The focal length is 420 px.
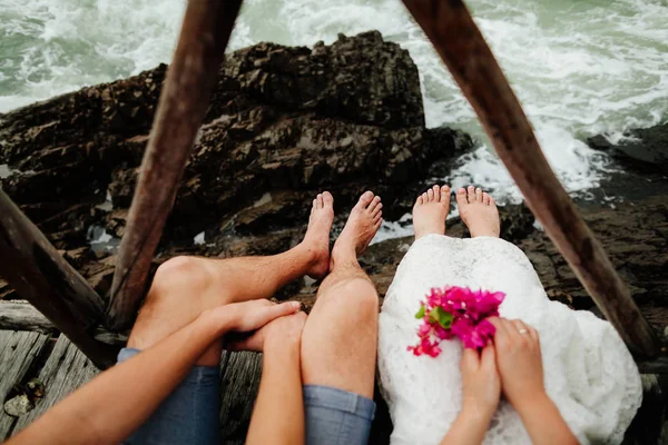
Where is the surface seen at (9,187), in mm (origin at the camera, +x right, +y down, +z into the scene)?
(-4178, -451, 5395)

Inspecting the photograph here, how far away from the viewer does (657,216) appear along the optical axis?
4.91 metres

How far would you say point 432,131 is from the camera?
6.43 m

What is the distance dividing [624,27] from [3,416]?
11675 mm

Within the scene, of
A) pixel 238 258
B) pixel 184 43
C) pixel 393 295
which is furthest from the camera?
pixel 238 258

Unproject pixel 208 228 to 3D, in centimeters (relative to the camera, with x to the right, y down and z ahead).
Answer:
(-160, 8, 536)

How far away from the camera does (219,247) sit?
16.7 ft

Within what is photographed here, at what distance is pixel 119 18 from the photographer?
36.2ft

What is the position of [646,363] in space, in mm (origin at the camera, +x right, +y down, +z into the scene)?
(1337, 603, 1794)

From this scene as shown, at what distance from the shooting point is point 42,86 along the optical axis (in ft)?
29.6

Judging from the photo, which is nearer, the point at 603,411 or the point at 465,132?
the point at 603,411

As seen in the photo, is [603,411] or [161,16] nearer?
[603,411]

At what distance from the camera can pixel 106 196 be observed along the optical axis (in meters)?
5.86

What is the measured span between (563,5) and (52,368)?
1196 cm

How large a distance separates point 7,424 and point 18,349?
1.51 ft

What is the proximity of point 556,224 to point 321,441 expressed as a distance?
45.1 inches

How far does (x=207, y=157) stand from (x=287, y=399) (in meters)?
4.24

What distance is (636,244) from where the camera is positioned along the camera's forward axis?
177 inches

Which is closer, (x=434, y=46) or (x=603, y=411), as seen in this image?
(x=434, y=46)

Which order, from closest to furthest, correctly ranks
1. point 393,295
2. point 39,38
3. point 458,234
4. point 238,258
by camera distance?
1. point 393,295
2. point 238,258
3. point 458,234
4. point 39,38

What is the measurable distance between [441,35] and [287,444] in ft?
4.40

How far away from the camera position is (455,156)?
649cm

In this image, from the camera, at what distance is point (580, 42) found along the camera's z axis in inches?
351
